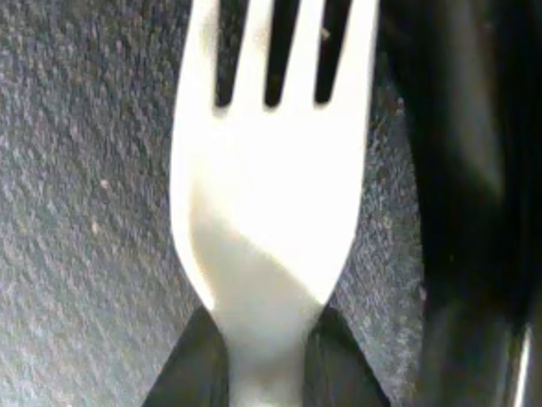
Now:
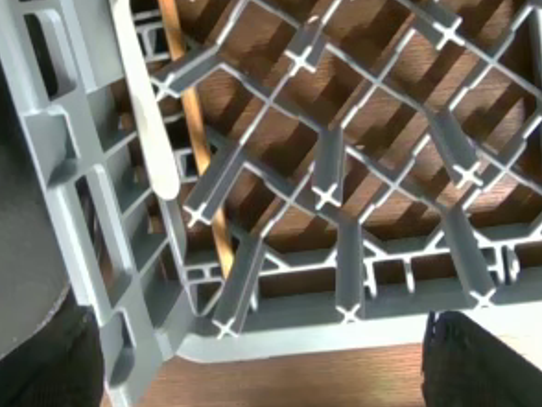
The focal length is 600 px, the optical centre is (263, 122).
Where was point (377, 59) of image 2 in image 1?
out of view
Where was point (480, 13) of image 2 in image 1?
out of view
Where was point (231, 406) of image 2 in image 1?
out of view
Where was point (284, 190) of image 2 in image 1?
out of view
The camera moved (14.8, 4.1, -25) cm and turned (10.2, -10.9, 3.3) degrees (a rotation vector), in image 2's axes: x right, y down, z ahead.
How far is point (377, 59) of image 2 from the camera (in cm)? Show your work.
Same point in image 1: out of view, so can't triangulate
Depth by eye ~ 30.3 cm
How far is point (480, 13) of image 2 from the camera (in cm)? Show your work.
Same point in image 1: out of view, so can't triangulate
Depth by eye ~ 29.0 cm
